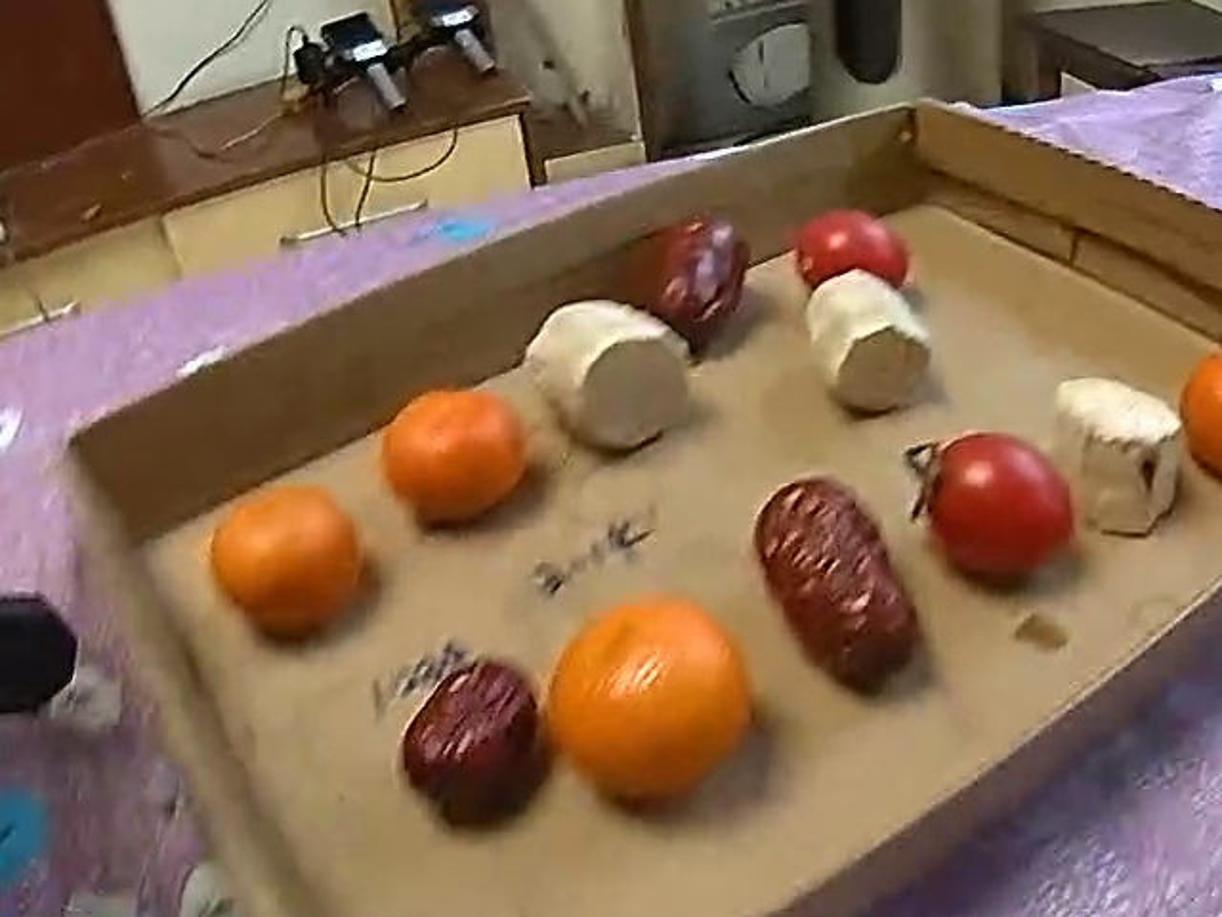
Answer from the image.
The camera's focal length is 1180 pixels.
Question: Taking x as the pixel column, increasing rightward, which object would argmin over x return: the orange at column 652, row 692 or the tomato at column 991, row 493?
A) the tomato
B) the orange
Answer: B)

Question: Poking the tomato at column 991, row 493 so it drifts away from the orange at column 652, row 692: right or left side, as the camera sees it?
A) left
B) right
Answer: A)

